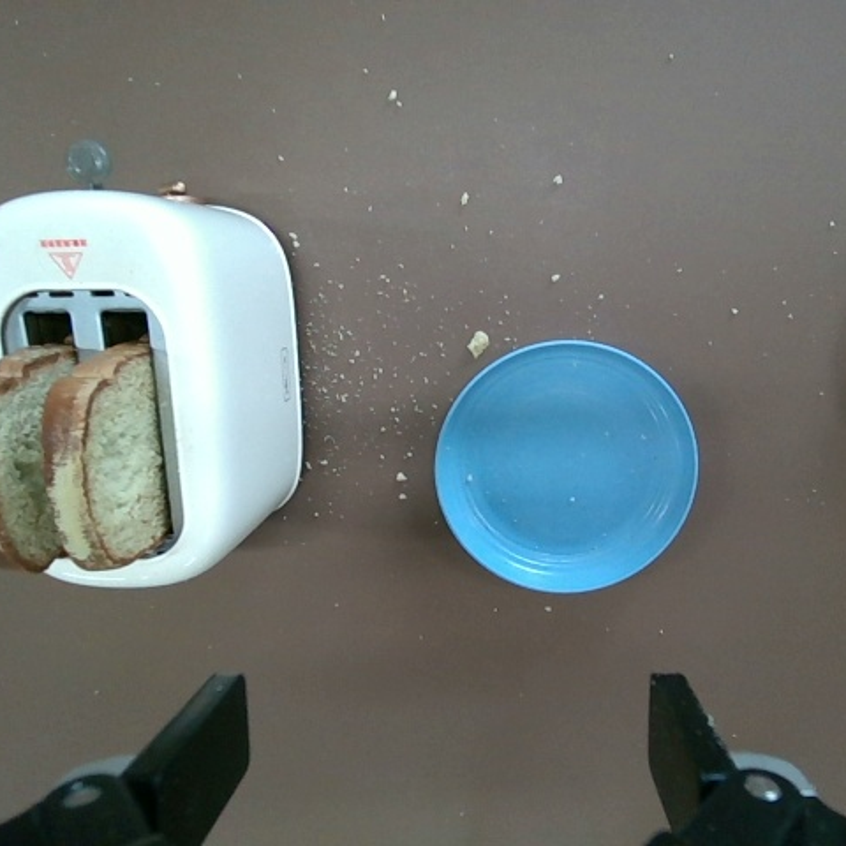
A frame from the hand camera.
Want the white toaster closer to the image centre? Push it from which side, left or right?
Left
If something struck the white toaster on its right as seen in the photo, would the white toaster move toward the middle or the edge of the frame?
The edge
